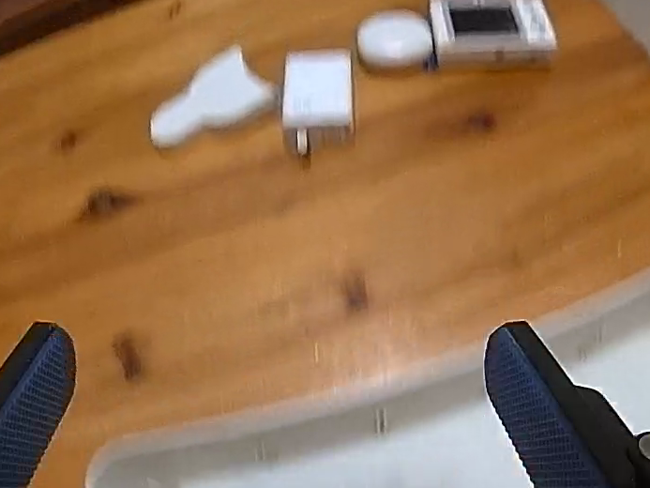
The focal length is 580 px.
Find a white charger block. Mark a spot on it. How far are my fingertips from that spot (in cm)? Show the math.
Where the fingertips would meet: at (273, 324), depth ≈ 13.1 cm
White charger block: at (317, 77), depth ≈ 36.8 cm
Forward = object depth − fingertip depth = 36.8 − 13.1 = 23.7 cm
Right of the fingertips ≈ 2.8 cm
Down from the fingertips ≈ -9.7 cm
Total distance = √(forward² + right² + down²) = √(23.7² + 2.8² + (-9.7)²) = 25.8 cm
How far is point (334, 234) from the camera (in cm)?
33.6
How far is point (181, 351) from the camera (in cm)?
31.1
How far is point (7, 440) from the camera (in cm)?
7.9
